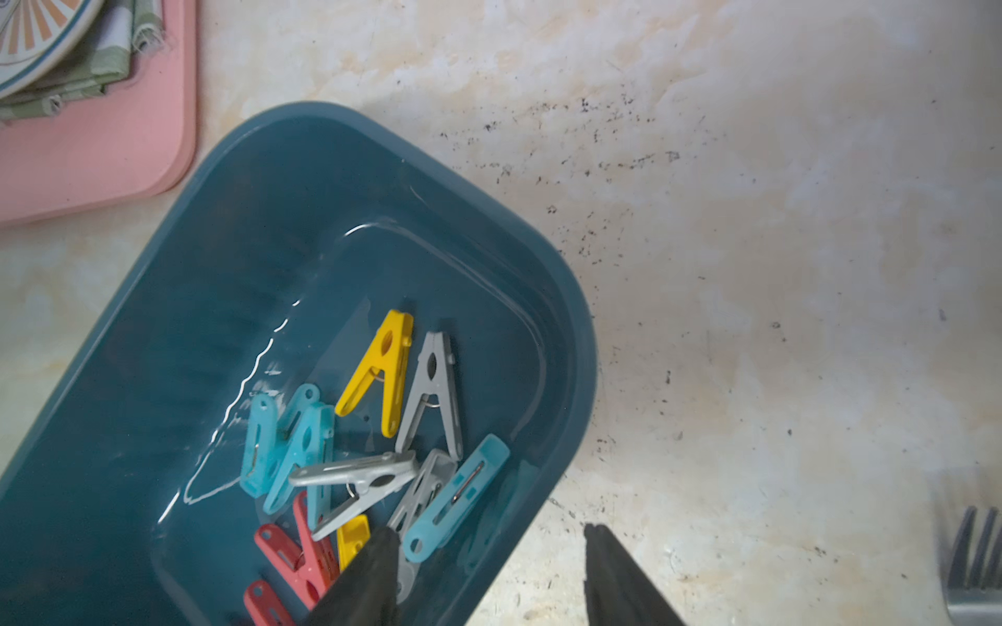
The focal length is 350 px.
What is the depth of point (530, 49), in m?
0.18
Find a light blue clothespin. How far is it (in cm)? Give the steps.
Location: (433, 529)
Endpoints: (407, 559), (504, 444)
Size in the image = √((504 - 407)² + (559 - 444)²) = 150 px
True size ≈ 6.2 cm
Depth = focal length · true size / size in the image = 350 · 6.2 / 150 = 14.5 cm
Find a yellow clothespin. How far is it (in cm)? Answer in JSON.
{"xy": [388, 350], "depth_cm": 17.4}
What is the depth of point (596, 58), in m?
0.17
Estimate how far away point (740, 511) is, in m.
0.14
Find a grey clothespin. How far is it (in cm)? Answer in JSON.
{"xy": [433, 376], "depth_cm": 16.6}
